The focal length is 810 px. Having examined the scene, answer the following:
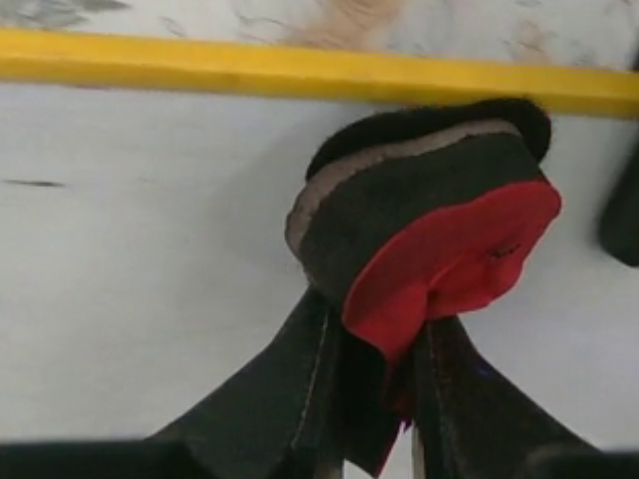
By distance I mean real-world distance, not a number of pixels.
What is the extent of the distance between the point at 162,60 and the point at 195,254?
0.043 meters

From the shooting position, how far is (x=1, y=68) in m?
0.104

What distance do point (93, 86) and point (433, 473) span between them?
0.069 metres

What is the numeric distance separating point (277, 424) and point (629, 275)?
0.316 ft

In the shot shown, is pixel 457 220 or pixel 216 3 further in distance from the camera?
pixel 216 3

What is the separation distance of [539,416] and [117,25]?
23.3cm

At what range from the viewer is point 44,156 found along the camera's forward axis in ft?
0.394

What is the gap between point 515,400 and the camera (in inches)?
3.54

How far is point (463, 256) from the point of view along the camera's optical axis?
0.113 metres

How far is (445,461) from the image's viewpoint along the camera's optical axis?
7.2 cm

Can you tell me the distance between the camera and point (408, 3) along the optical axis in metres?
0.283

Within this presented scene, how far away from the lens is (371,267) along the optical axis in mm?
105

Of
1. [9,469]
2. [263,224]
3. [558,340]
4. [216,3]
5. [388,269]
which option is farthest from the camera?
[216,3]

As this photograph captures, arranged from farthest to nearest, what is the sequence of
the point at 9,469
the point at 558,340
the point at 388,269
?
1. the point at 558,340
2. the point at 388,269
3. the point at 9,469

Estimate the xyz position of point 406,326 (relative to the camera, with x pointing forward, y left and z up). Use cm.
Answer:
(11.3, -1.2, -1.2)

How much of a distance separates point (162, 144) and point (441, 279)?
0.045 m

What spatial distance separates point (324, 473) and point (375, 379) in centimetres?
3.1

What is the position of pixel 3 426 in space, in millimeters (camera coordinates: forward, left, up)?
(195, 73, -43)

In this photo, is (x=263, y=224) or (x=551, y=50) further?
(x=551, y=50)

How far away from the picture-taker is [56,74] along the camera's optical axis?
10.7 cm

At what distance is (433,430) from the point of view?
83 mm

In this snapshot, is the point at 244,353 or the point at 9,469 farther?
the point at 244,353

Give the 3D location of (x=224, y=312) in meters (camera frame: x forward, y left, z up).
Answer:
(0.161, 0.018, -0.014)
